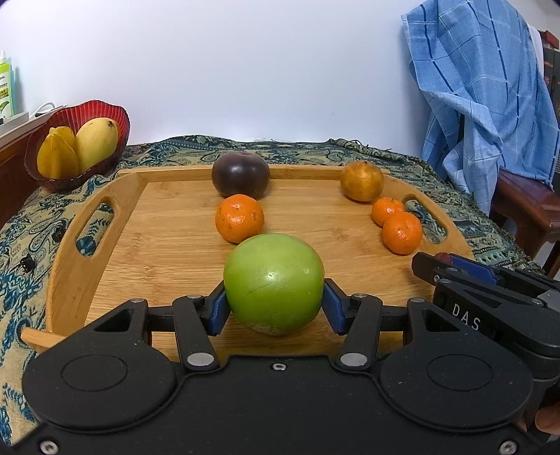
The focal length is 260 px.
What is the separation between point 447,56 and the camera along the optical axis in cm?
48.7

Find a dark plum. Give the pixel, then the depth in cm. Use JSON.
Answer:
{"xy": [240, 179], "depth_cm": 26.8}

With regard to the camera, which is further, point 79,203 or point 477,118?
point 477,118

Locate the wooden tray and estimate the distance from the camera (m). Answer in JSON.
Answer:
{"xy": [175, 245], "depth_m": 0.219}

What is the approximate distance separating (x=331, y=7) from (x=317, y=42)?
0.11 m

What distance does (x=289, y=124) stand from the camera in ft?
2.01

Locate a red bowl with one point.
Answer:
[105,112]

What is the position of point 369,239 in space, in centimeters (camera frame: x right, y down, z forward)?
(9.0, 1.9, 24.8)

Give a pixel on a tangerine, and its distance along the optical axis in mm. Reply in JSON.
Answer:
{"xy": [239, 218], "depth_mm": 209}

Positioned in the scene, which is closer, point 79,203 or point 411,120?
point 79,203

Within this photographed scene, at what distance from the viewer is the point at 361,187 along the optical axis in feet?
0.93

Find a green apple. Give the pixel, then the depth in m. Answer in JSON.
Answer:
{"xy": [274, 282], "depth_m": 0.115}

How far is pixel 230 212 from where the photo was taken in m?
0.21

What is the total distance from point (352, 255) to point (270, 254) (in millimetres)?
127

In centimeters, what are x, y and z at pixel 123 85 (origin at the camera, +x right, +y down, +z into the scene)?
(-36.7, -32.1, 47.8)

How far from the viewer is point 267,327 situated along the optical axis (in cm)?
12.1

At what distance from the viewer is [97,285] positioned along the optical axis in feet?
0.55

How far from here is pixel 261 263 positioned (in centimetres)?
12.0

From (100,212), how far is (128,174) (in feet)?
0.20

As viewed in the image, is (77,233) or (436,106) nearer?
(77,233)

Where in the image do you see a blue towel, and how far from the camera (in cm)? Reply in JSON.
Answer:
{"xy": [483, 88], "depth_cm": 41.1}

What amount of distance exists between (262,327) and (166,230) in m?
0.16

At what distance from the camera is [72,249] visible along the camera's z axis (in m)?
0.16
